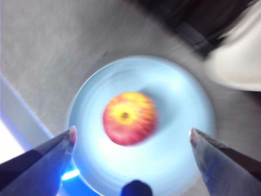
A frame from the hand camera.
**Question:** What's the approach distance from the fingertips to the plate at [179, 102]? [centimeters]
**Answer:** 12.9

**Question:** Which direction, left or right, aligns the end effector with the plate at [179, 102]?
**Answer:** right

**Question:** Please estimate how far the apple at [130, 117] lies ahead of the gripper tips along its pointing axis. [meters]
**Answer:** 0.071

